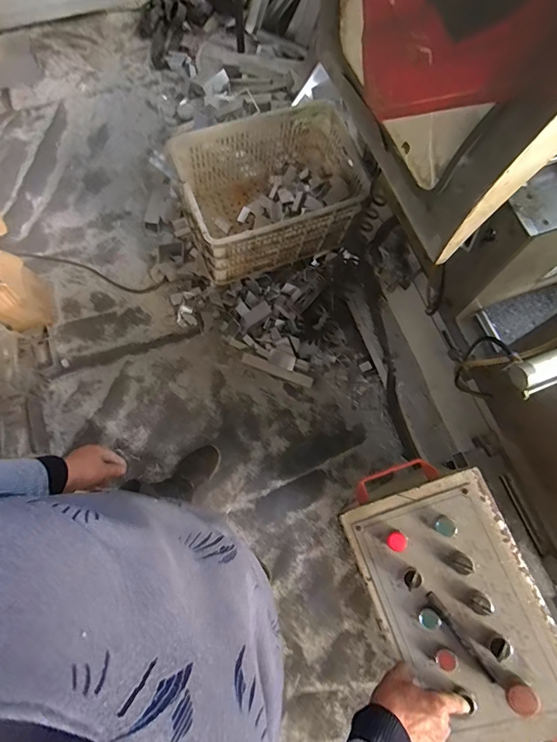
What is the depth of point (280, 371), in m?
1.474
